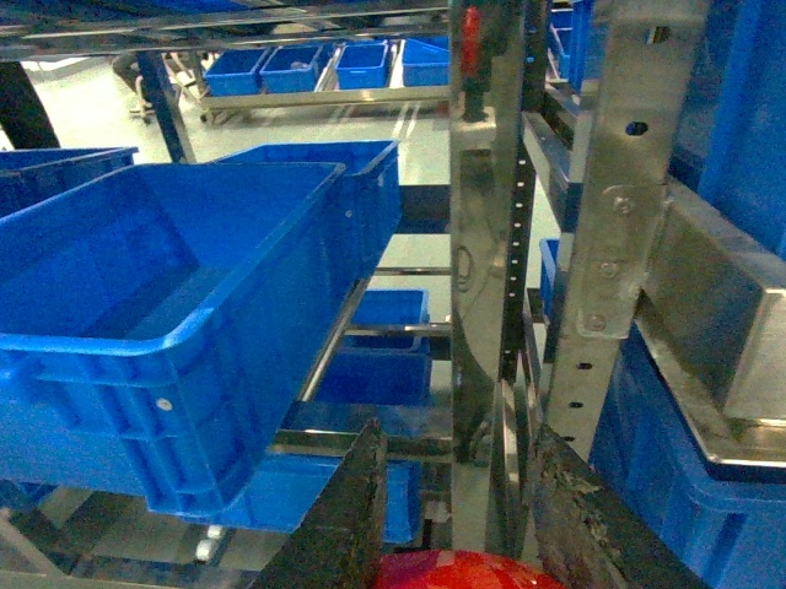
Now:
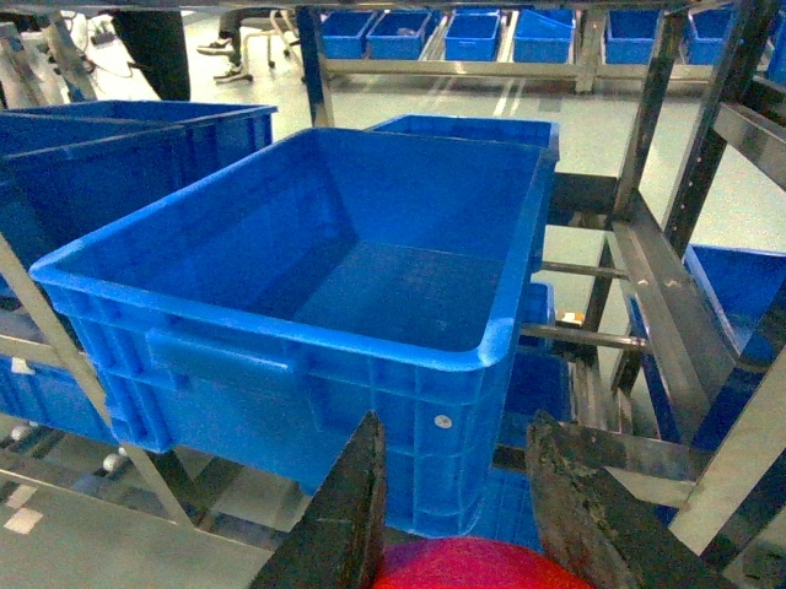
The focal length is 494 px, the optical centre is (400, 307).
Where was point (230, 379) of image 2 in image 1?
out of view
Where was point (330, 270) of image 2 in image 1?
[167, 296]
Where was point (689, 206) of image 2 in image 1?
[524, 204]
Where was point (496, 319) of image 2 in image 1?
[198, 310]
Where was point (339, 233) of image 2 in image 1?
[181, 261]
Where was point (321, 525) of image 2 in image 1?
on the gripper
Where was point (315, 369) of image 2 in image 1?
[43, 374]
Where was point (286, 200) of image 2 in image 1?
[111, 234]
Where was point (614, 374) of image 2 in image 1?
[497, 366]
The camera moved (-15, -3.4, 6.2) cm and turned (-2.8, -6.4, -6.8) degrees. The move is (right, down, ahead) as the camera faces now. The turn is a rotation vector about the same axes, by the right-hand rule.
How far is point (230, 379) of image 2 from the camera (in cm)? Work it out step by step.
Match in image 1: out of view, so can't triangulate
Depth: about 29.0 cm
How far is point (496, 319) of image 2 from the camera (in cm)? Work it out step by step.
Match in image 1: (198, 310)
Lens distortion: small
Corrected for the turn = (198, 310) rotated by (2.8, 6.4, 6.8) degrees = (262, 266)
Parallax in x = 262 - 496 = -234 px
Pixels from centre = 262 - 400 = -138 px
Depth = (focal length * move right - pixels from centre * move ahead) / parallax = (494 * (-15) - (-138) * 6.2) / (-234) = (-7410 - (-855.6)) / (-234) = -6554.4 / (-234) = 28.0 cm
